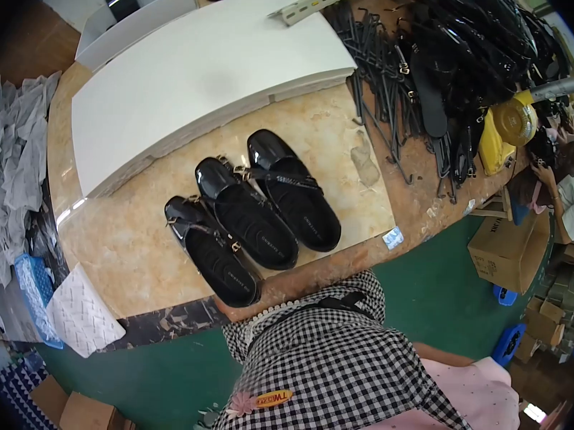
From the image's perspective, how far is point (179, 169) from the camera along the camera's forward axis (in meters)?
0.363

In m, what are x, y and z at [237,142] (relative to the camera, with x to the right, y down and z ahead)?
(-0.087, -0.129, 0.368)

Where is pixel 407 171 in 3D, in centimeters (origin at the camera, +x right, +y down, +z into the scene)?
(24.8, -9.1, 39.9)

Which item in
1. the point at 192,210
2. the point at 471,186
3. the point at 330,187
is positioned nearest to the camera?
the point at 192,210

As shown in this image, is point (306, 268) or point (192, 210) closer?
point (192, 210)

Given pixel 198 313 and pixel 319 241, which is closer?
pixel 319 241

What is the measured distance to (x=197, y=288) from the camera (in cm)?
38.5

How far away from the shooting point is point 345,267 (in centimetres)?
40.0

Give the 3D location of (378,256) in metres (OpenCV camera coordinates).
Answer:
(0.184, 0.083, 0.409)

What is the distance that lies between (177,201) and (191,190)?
0.037 m

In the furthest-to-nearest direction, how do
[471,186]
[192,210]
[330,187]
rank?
[471,186], [330,187], [192,210]

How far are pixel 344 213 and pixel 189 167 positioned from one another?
293 millimetres

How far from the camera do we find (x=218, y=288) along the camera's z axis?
34.8 cm

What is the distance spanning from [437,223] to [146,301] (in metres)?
0.665

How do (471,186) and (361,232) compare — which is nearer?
(361,232)

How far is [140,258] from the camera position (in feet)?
1.215

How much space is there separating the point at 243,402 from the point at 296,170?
34.7 centimetres

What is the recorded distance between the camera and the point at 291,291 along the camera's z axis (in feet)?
1.305

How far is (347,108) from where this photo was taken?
1.223 feet

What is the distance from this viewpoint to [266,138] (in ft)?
1.146

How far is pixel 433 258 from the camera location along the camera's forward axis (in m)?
1.198

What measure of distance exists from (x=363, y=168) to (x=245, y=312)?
13.94 inches

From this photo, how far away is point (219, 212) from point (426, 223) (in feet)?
1.377
